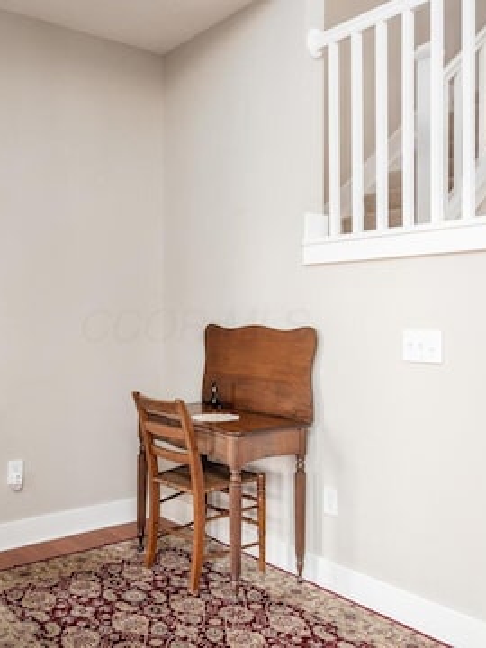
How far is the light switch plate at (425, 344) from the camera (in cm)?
240.0
